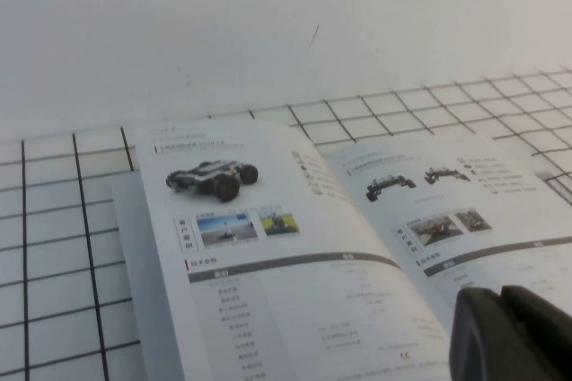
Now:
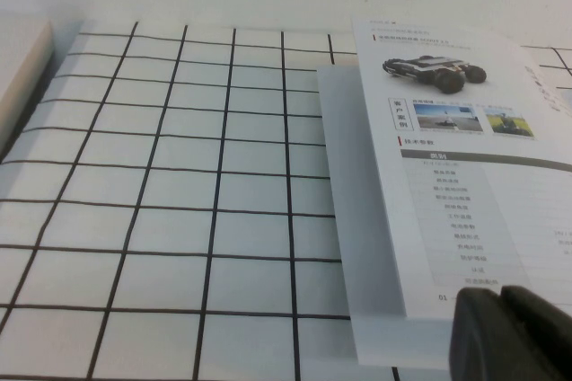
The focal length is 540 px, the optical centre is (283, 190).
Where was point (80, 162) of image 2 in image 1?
out of view
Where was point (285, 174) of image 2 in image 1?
[94, 306]
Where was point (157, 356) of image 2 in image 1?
out of view
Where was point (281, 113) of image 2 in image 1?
[83, 234]
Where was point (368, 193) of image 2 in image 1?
hidden
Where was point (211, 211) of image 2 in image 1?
[23, 371]
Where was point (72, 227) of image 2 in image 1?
out of view
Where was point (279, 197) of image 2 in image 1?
[91, 333]
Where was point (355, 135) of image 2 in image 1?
hidden
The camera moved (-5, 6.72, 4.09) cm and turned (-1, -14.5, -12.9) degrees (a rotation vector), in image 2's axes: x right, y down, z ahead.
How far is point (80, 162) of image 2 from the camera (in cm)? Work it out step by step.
In image 1: out of view, so can't triangulate
Depth by eye ≈ 38.5 cm
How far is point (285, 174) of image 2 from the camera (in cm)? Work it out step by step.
In image 1: (94, 306)
Lens distortion: small
Corrected for the turn = (94, 306) rotated by (1, 14.5, 12.9) degrees = (219, 262)
Parallax in y = 262 − 174 = 88 px
Pixels from centre = 262 − 190 = 72 px
Depth = (focal length × move down − pixels from centre × move ahead) / parallax = (540 × 6.72 − 72 × 4.09) / 88 = (3628.8 − 294.48) / 88 = 3334.32 / 88 = 37.9 cm
